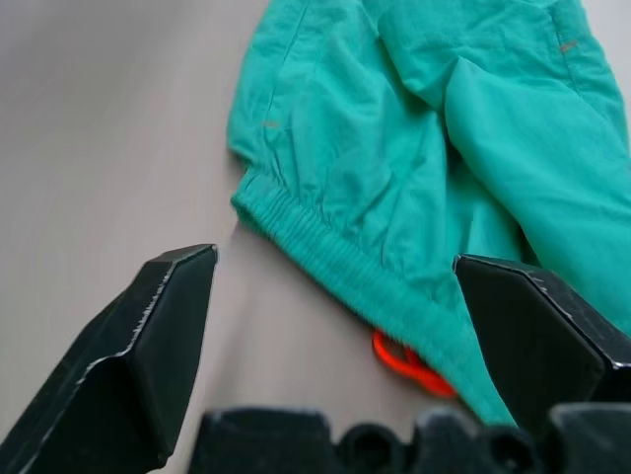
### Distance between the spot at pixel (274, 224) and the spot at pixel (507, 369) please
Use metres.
0.113

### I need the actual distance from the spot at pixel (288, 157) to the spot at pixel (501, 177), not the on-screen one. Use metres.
0.104

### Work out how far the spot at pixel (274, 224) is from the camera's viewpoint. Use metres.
0.172

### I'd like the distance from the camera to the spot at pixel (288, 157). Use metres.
0.193

